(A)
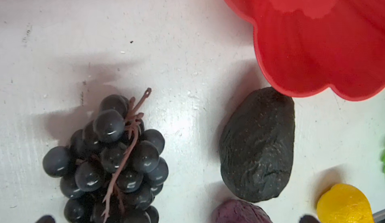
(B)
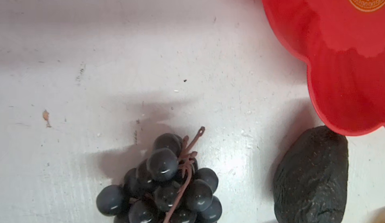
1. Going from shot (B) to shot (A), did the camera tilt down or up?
down
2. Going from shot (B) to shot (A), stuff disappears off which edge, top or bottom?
top
